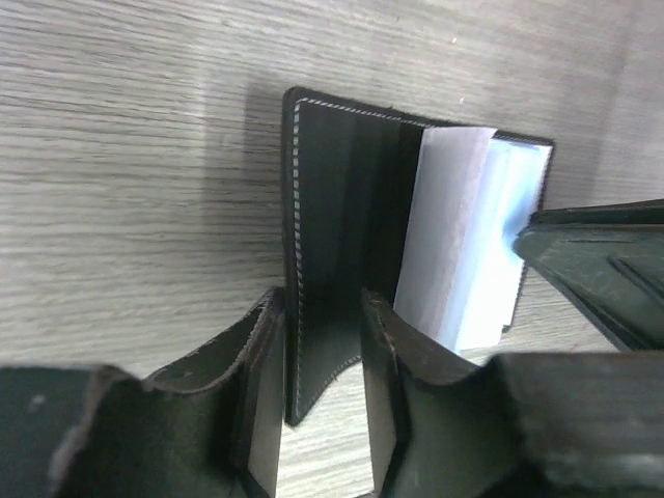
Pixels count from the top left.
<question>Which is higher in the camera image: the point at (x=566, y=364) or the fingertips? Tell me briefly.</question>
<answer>In the camera image, the fingertips appear higher than the point at (x=566, y=364).</answer>
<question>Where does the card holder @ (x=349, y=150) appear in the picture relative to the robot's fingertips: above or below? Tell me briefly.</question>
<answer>In the picture, the card holder @ (x=349, y=150) is above the robot's fingertips.</answer>
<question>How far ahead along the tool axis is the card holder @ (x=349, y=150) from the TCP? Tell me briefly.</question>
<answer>Approx. 3.3 cm.</answer>
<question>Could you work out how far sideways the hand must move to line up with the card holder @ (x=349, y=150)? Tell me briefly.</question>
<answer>Roughly 0.9 cm to the right.</answer>
